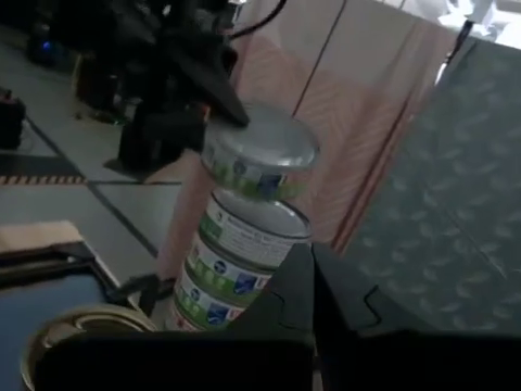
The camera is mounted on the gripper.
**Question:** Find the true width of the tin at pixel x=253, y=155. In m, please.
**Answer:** 0.070 m.

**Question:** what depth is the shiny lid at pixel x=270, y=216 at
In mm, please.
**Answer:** 251 mm.

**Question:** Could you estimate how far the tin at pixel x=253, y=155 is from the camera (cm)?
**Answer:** 22.5 cm.

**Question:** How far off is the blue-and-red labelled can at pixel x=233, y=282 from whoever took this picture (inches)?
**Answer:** 9.8 in.

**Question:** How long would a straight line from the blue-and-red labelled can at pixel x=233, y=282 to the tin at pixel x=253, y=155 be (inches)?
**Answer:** 3.6 in.

